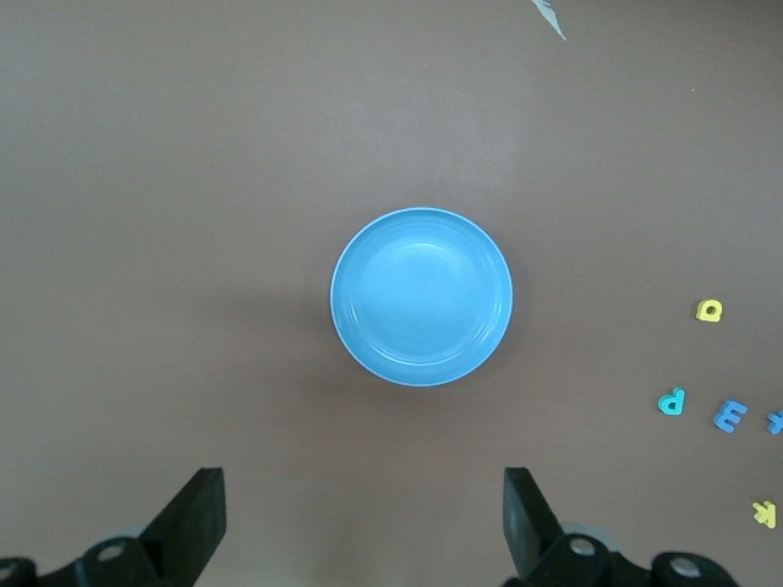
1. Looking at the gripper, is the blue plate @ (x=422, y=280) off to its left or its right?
Right for the blue plate.
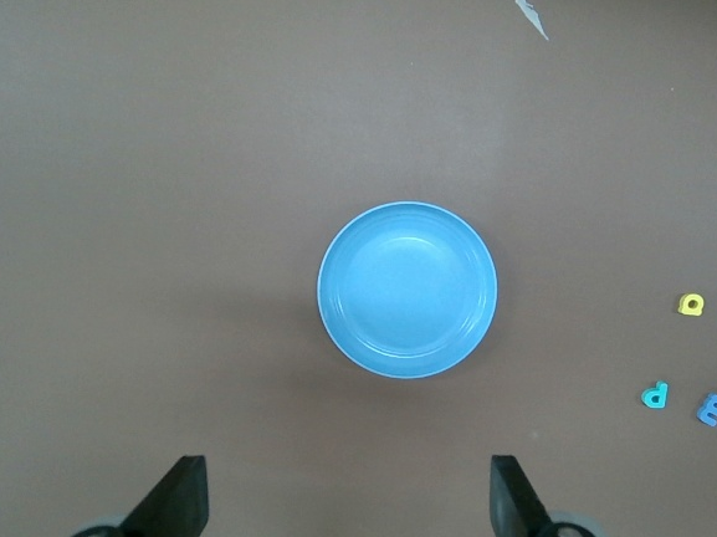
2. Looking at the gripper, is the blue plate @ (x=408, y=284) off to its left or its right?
Right for the blue plate.
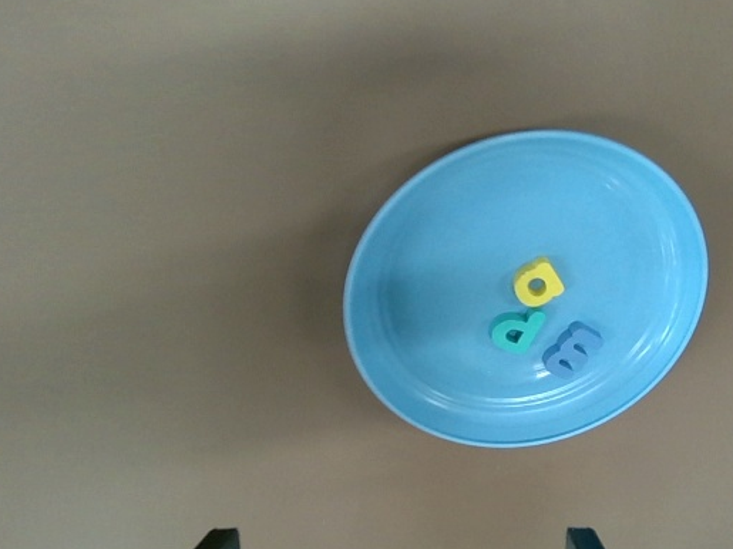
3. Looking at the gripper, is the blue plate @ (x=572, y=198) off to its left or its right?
Right for the blue plate.
